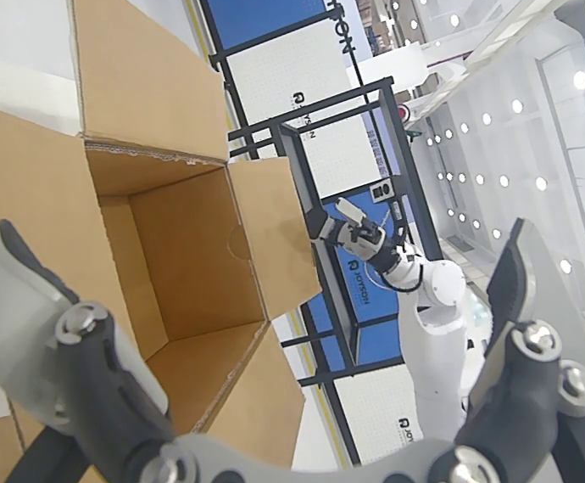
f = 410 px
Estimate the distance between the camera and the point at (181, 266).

0.53 m.

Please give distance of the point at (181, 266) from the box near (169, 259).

0.02 m.

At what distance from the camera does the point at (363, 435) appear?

3.51 m.

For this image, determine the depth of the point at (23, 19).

1.41 m.

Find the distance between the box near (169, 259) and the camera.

0.53 m.

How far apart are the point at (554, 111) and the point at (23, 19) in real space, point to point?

5.72 m.

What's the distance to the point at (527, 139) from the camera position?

5.58 m.

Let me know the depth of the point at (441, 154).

6.45 m.

